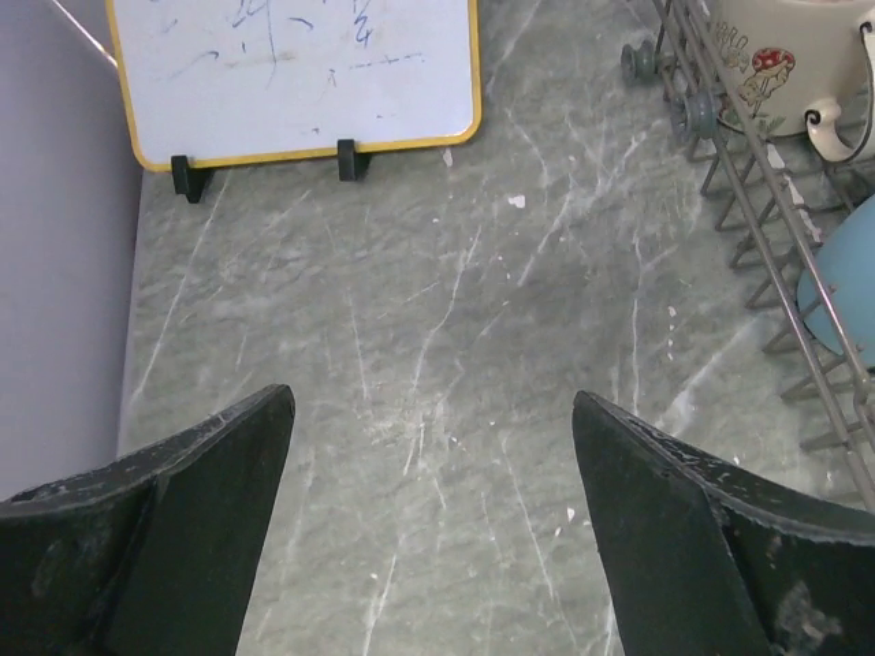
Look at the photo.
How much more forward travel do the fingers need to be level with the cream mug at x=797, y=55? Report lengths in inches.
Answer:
9.4 inches.
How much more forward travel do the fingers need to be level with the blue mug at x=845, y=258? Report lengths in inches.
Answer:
4.7 inches.
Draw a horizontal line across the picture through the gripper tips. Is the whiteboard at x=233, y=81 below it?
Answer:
No.
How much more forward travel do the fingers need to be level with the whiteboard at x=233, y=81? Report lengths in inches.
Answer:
13.5 inches.
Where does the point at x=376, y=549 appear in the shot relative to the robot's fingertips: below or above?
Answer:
Below.
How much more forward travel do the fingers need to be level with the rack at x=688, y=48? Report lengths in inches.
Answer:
11.9 inches.
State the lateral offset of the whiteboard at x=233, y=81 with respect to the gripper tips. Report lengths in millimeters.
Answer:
168 millimeters to the left.
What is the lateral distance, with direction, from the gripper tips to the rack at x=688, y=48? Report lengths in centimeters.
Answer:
16.8 centimeters to the right.
